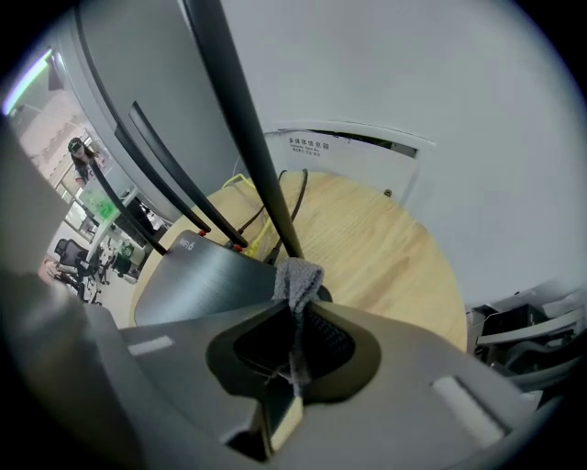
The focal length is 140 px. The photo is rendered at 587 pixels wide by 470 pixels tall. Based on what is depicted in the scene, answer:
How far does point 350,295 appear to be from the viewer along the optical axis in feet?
0.47

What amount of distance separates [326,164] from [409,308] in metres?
0.28

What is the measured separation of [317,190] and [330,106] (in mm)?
158

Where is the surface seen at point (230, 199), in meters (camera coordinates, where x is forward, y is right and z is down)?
(0.290, -0.145, -0.071)

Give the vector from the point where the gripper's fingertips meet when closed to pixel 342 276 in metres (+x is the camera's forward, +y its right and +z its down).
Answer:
(0.051, 0.065, 0.002)

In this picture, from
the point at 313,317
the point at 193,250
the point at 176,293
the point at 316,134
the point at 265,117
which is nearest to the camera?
the point at 313,317

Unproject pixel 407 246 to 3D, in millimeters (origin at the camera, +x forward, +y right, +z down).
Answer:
(158, 155, 21)

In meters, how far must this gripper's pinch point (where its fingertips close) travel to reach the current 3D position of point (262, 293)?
0.03

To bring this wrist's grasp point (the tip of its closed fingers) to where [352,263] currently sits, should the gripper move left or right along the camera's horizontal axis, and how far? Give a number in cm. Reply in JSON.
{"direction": "right", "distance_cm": 7.9}

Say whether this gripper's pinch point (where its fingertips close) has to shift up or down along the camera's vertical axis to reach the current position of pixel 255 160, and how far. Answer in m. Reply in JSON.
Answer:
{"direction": "up", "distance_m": 0.081}

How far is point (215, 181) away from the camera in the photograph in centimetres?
42.3

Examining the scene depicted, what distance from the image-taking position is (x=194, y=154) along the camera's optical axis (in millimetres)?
325

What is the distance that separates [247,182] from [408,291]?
13.77 inches

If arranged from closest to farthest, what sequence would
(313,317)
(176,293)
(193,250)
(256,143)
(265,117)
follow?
(256,143), (313,317), (176,293), (193,250), (265,117)

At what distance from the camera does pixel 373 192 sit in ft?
0.74

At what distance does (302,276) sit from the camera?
3.95 inches

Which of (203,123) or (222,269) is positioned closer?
(222,269)

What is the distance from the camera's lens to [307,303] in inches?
3.84

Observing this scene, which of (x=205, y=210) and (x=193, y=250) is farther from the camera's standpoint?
(x=193, y=250)

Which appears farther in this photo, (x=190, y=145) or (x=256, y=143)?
(x=190, y=145)

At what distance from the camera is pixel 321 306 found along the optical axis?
9.2 centimetres

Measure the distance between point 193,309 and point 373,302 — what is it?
198mm

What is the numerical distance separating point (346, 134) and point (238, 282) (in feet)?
0.93

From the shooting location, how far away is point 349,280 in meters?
0.15

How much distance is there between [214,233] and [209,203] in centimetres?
12.5

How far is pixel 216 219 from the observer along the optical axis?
14.1 centimetres

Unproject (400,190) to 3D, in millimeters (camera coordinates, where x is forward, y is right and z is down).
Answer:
(196, 179, -69)
